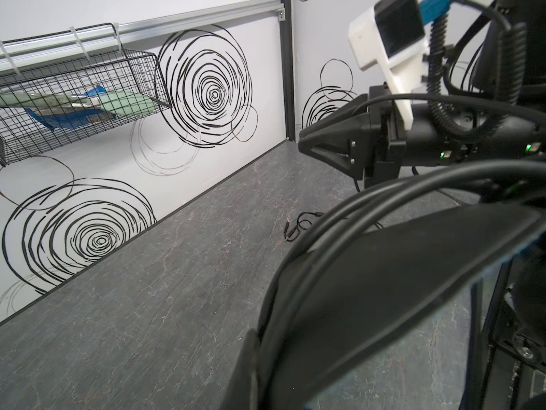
So how far away from us is the surface at (284, 122) in this picture? [inches] Return JSON. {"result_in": 37.4}
depth from camera for the surface at (365, 381)
[inches] Return JSON. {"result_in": 13.6}
The surface at (365, 381) is how far from the surface at (431, 61)? [inches] Return JSON. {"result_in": 15.3}
Depth to the surface at (284, 186), please. [inches] Return JSON. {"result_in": 28.4}
Can you tell if the surface at (431, 61) is more than 12 inches away from the camera? Return JSON. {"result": false}
From the camera's point of view, which is nearer: the surface at (514, 364) or the surface at (159, 137)? Return JSON. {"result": "surface at (514, 364)"}
Estimate the distance from the camera to the surface at (174, 242). [inches] Return JSON. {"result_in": 23.5}
dist the surface at (284, 122) to the surface at (284, 186)? [inches] Return JSON. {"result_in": 13.8}
